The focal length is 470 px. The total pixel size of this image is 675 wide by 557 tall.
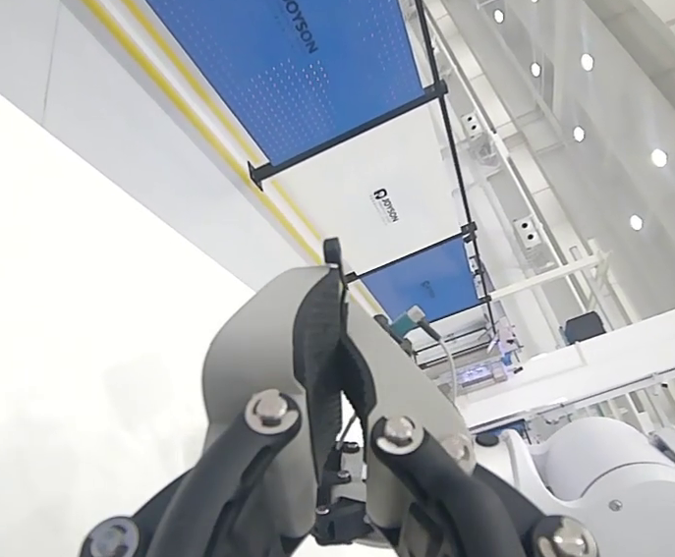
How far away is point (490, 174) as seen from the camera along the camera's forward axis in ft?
18.683

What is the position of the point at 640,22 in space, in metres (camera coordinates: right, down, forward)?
(2.905, -2.475, 4.503)

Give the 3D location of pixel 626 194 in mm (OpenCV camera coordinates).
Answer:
(3183, -921, 5177)

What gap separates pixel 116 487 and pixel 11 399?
0.276 ft

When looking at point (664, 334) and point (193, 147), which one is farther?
point (664, 334)

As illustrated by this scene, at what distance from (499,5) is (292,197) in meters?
4.710

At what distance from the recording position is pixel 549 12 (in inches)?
207.94

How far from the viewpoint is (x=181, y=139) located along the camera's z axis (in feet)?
6.522

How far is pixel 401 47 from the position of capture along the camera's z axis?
2.125 metres

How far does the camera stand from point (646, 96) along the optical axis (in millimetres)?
4656

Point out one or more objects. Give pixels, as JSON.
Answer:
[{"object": "thin black strip", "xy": [334, 250]}]

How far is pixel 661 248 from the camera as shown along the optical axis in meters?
4.899

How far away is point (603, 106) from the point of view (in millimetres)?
4947

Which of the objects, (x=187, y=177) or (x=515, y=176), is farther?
(x=515, y=176)

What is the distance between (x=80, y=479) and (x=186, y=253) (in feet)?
0.813

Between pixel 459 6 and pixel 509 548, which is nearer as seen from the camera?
pixel 509 548

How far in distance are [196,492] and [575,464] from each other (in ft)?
0.874

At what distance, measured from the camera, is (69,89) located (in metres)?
1.344
